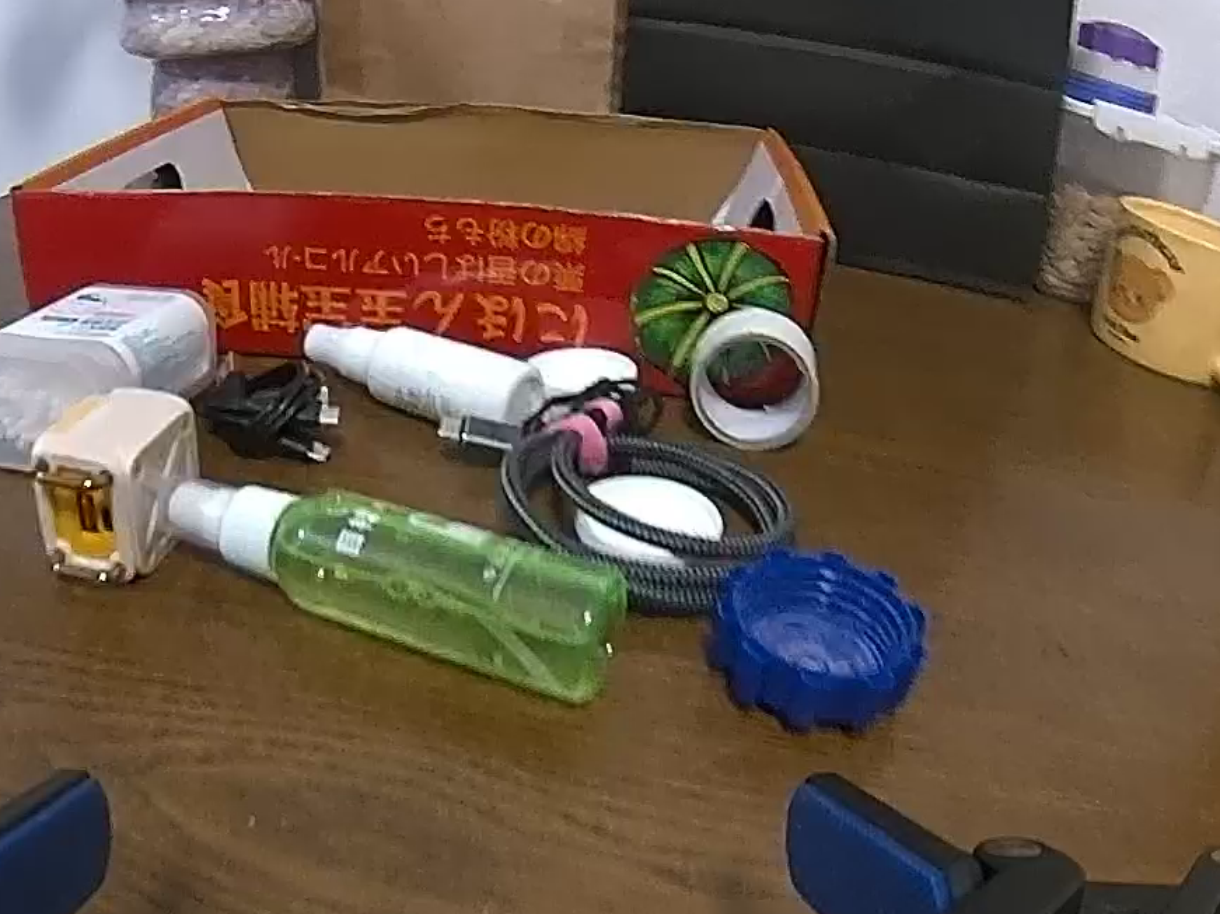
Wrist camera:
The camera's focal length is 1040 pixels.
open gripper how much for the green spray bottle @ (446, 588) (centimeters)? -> 3.2cm, roughly.
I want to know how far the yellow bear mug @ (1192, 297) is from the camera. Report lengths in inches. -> Close to 16.8in.
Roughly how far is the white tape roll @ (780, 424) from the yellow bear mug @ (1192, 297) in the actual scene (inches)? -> About 11.2in, straight-line.
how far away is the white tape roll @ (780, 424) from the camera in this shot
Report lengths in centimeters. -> Around 35.6cm.
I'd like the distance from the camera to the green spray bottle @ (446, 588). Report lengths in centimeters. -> 24.3cm from the camera.
